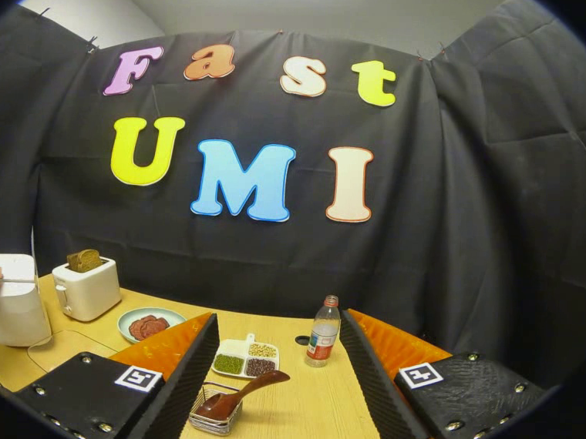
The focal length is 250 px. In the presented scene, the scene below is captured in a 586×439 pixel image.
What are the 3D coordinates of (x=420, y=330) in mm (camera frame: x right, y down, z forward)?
(444, 432, 685)

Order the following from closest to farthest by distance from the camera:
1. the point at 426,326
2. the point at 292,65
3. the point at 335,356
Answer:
1. the point at 335,356
2. the point at 426,326
3. the point at 292,65

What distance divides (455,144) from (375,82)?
447 millimetres

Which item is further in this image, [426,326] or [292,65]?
[292,65]

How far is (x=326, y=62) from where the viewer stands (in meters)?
0.840

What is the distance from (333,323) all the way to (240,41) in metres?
1.234

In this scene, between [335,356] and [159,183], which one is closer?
[335,356]

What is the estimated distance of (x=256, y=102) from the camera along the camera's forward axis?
81.7 cm

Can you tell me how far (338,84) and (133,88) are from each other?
2.889 feet

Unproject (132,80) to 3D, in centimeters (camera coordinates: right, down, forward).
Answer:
(-70.2, -69.8, 74.5)

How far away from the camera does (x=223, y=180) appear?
2.659 feet

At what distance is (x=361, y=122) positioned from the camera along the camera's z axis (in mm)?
846

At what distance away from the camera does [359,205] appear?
84.4 cm

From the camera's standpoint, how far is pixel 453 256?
64.9 centimetres

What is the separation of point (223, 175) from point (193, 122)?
275 millimetres

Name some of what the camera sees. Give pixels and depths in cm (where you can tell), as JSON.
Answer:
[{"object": "small bottle", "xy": [322, 330], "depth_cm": 47.9}, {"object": "cooker", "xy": [5, 311]}, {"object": "wooden spoon", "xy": [220, 407]}, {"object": "thin cable", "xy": [35, 345]}]

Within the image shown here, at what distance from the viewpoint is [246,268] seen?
0.822 m

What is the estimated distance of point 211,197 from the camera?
80.9cm
